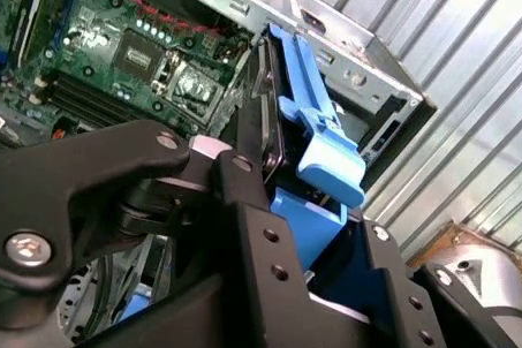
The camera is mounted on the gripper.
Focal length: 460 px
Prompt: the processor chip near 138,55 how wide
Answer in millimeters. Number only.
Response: 40

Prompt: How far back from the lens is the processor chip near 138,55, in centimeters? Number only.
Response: 43.5

